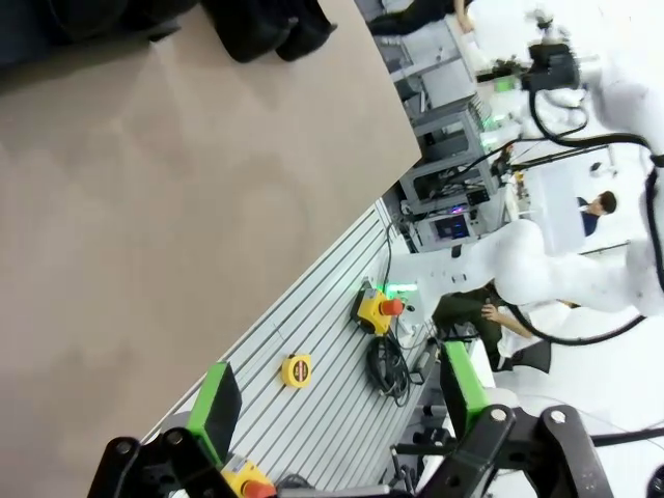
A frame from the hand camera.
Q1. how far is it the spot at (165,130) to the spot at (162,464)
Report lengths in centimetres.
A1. 39.2 cm

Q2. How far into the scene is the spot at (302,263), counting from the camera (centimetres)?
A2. 54.5 cm

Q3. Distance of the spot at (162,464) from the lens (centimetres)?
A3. 8.8 cm

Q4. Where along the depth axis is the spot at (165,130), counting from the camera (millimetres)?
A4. 390 mm

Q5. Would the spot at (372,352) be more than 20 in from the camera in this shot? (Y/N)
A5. Y

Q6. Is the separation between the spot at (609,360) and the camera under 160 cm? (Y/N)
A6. N

